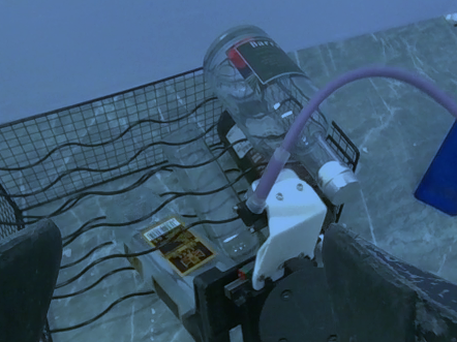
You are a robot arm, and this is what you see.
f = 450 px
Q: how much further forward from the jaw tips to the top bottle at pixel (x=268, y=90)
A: 27.1cm
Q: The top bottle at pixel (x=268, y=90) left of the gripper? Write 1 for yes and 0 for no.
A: 0
